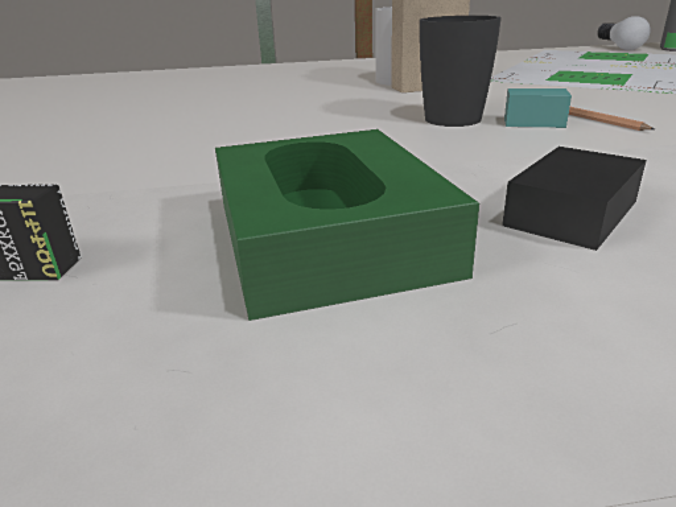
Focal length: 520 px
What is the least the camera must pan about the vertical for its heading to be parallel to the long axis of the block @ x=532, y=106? 76 degrees
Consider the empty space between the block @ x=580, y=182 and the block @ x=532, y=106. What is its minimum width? 14.4 centimeters
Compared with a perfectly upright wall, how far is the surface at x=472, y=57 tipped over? 5 degrees
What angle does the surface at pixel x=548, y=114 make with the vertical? 0 degrees
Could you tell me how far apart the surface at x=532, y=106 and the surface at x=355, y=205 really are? 24.0 centimeters
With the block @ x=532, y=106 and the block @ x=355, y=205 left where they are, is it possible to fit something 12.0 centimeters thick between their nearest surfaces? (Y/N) Y
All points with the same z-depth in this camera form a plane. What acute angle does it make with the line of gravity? 28 degrees
